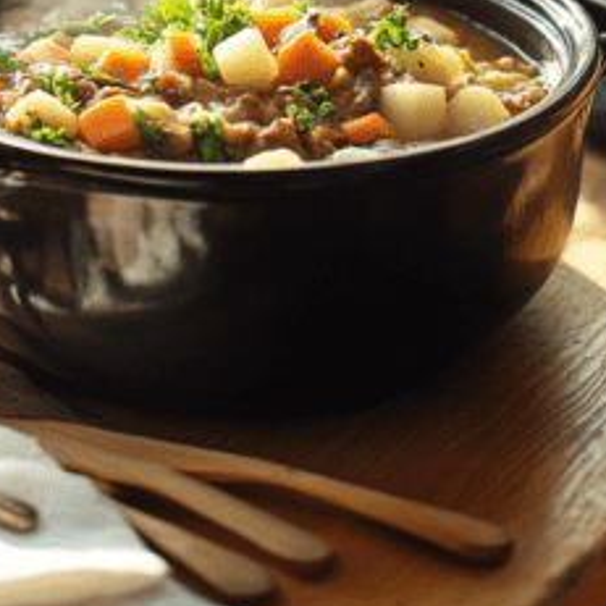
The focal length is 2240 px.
**Question:** Can you tell how far the wooden spoon at column 308, row 484 is from the camera?
**Answer:** 67 centimeters

